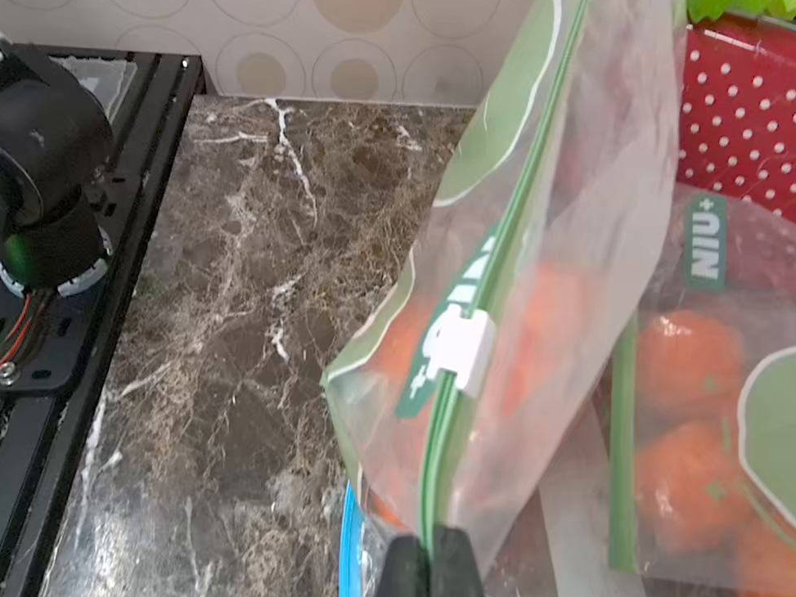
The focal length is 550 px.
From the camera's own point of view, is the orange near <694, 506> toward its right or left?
Right.
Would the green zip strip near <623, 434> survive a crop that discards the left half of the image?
Yes.
